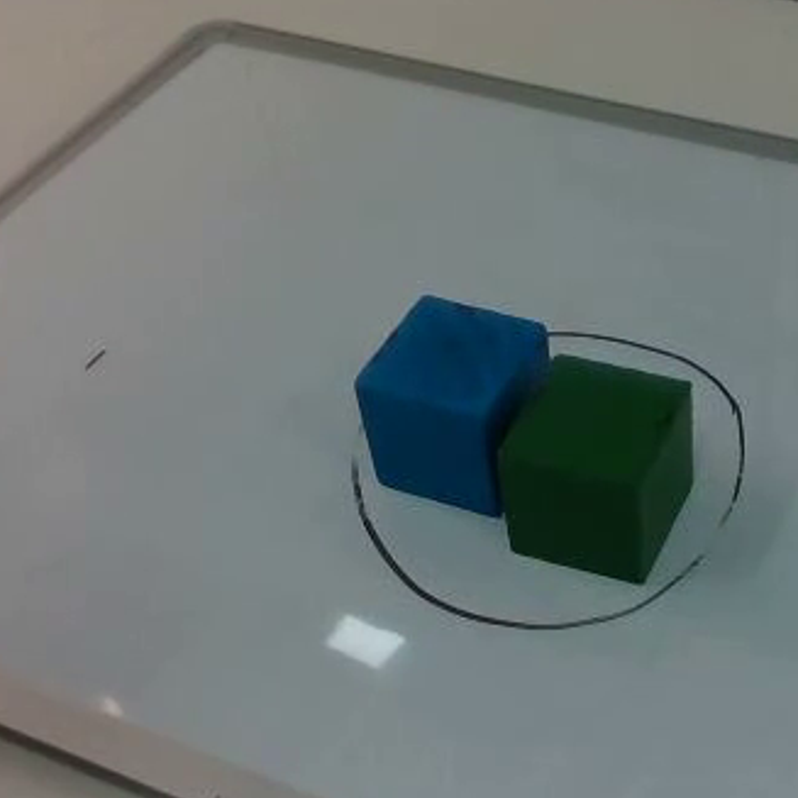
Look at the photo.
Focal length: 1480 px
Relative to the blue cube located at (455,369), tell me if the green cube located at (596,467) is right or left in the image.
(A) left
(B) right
(B) right
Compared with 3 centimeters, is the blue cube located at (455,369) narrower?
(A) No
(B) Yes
(A) No
